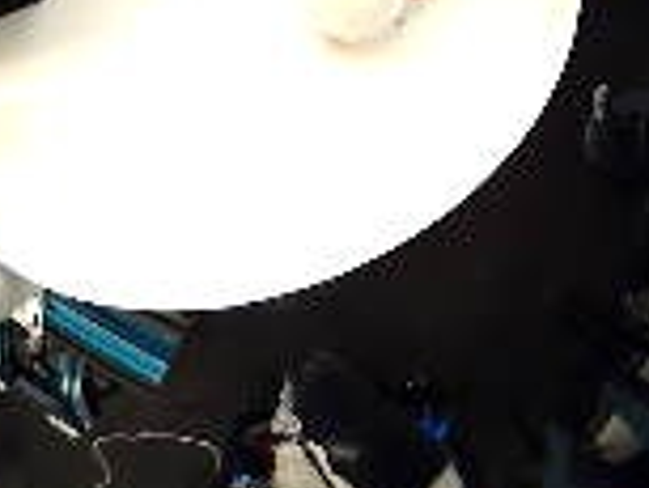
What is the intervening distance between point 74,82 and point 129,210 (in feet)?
0.523

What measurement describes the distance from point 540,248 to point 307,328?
92.8 centimetres

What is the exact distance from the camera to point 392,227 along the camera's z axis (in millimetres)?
313

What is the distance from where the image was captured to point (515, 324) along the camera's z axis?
119.0 centimetres

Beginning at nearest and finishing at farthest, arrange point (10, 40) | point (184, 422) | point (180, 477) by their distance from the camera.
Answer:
point (10, 40), point (184, 422), point (180, 477)

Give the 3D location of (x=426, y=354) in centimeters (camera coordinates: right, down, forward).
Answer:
(39.8, 41.9, 118.0)

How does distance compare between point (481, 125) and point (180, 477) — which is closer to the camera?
point (481, 125)

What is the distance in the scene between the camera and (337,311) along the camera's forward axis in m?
1.095

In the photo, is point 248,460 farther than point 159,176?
Yes

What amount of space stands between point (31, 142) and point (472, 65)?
48.9 centimetres

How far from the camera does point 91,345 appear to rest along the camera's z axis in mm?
408

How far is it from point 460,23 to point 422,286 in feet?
3.063

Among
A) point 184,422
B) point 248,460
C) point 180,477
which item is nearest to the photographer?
point 248,460

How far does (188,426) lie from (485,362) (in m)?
1.296

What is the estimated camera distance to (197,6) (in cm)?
24.3

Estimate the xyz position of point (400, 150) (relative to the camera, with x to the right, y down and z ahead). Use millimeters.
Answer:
(73, -87, 293)

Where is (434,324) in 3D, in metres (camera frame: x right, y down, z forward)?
(0.412, 0.294, 1.148)

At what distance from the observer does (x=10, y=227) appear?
0.935ft

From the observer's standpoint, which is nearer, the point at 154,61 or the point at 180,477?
the point at 154,61

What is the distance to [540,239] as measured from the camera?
1102 millimetres

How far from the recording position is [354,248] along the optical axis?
1.037 ft

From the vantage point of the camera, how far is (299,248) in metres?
0.313

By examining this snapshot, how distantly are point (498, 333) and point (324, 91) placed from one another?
125.2 centimetres
